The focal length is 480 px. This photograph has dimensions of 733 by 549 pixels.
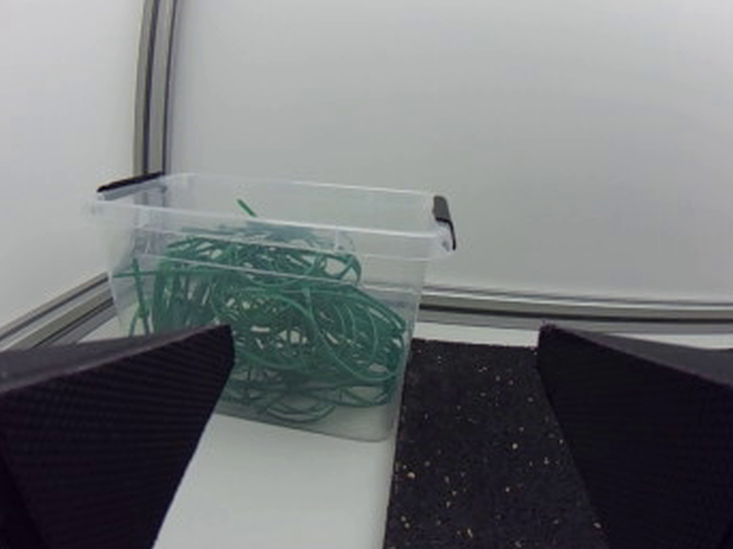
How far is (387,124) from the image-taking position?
0.595 m

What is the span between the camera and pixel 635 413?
68 millimetres

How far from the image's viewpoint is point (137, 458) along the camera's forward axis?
70 mm

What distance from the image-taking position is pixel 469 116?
578 millimetres

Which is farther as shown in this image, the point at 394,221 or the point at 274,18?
the point at 274,18

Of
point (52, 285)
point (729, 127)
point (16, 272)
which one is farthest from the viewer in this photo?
point (729, 127)

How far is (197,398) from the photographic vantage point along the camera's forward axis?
0.090 meters

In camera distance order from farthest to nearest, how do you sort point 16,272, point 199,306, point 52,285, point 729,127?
point 729,127
point 52,285
point 16,272
point 199,306

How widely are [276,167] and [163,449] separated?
584 millimetres

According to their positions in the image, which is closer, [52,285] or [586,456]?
[586,456]

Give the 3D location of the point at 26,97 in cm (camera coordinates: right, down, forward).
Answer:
(-34.3, -16.2, 37.3)

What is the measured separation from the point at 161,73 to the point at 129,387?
24.28 inches

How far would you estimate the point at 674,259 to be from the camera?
59.7 cm

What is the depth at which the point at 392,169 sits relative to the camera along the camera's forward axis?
0.612 metres

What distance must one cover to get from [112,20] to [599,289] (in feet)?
2.424

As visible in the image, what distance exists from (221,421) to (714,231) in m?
0.680

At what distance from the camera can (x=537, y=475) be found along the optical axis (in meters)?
0.316

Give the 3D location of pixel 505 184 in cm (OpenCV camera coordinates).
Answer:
(17.9, -11.3, 59.9)

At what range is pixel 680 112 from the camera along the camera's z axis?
53.3 cm

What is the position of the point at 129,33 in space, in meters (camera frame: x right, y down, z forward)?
(-0.315, -0.302, 0.519)

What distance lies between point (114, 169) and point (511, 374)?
0.532m

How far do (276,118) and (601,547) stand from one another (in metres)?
0.590

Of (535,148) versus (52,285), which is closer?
(52,285)
